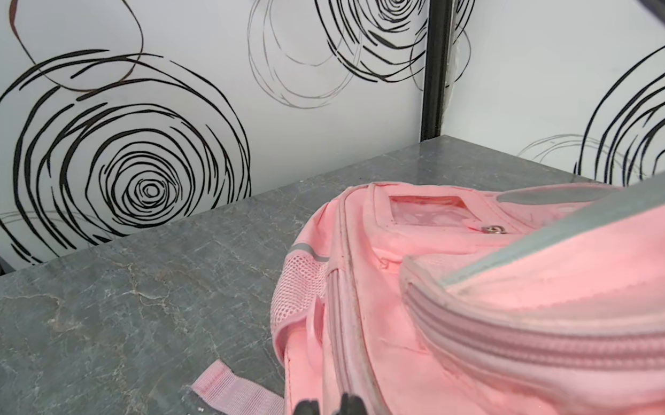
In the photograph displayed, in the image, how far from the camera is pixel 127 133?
0.456m

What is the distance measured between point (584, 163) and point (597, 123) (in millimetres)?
57

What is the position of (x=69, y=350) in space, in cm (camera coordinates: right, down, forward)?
(-21.3, 10.8, 28.5)

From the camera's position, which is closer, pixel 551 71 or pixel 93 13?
pixel 93 13

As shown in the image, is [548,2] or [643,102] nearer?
[643,102]

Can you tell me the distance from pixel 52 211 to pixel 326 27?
45.0 centimetres

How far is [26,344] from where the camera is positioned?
0.953 feet

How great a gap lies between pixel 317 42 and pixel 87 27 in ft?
1.002

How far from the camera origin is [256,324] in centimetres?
30.2

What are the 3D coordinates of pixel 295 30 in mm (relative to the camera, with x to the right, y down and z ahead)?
(-55, -248, 539)

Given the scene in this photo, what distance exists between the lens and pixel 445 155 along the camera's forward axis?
605 mm

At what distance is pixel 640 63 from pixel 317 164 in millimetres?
473

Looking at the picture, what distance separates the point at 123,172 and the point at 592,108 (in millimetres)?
668

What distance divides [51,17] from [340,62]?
0.385 m

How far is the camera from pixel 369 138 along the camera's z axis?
2.247ft

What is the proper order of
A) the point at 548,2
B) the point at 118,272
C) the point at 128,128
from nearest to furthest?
the point at 118,272 < the point at 128,128 < the point at 548,2

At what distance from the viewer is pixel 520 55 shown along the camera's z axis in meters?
0.605

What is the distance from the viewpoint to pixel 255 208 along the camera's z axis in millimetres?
475

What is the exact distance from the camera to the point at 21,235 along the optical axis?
0.427 metres

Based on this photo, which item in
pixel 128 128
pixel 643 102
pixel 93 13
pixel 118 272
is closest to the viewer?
pixel 118 272

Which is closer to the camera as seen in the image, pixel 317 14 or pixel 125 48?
pixel 125 48

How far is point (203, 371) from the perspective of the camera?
263 mm

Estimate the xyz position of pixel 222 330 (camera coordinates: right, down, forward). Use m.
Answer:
(-0.092, 0.097, 0.297)
